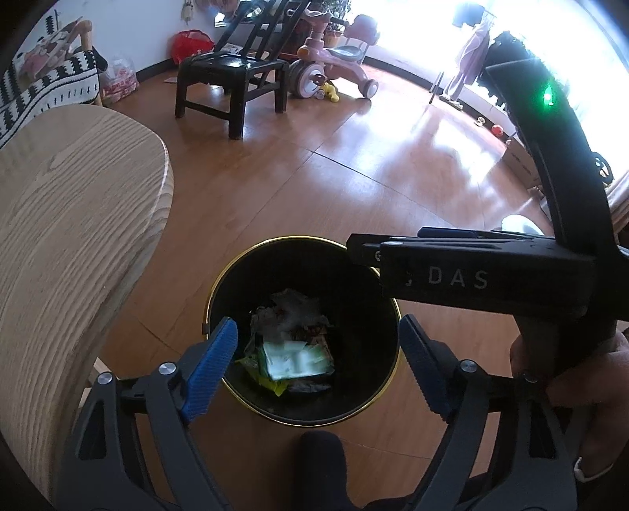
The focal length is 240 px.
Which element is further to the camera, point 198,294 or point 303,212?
point 303,212

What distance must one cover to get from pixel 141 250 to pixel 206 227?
1.838ft

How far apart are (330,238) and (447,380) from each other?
23.96 inches

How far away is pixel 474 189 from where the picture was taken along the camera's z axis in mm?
1052

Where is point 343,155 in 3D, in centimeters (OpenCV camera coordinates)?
(11.2, -39.1, 89.2)

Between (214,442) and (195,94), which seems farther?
(195,94)

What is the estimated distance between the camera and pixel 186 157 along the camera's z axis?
728 mm

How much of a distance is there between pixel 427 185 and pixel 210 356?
105.1 cm

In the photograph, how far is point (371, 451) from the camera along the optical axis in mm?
389

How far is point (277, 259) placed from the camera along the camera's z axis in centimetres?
35.7

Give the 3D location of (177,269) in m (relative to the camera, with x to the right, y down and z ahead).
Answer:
(-0.336, 0.034, 0.523)

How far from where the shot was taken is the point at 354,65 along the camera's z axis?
3.743 ft

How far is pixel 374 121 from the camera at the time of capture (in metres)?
1.164

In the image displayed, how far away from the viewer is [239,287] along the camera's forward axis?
0.337 meters

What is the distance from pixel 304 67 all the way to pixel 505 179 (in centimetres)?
159.5

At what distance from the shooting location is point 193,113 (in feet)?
2.953

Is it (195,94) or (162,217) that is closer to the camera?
(162,217)

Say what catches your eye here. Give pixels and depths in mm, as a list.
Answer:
- pale green wrapper (293, 361): 403 mm
